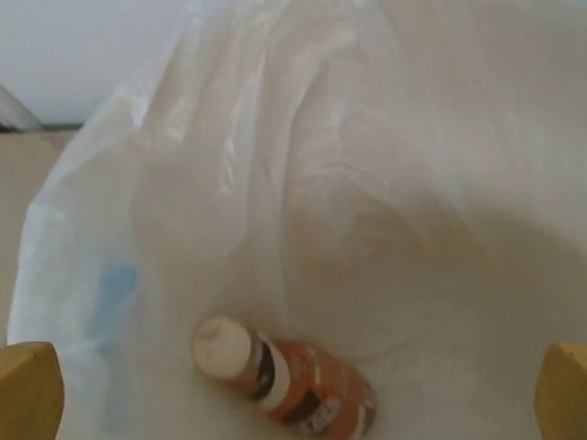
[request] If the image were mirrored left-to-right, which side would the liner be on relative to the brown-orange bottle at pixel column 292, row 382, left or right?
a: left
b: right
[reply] b
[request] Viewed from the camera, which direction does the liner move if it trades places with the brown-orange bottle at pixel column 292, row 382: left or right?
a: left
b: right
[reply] b
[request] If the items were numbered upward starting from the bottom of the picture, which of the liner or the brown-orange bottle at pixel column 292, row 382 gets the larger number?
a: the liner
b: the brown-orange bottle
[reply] a
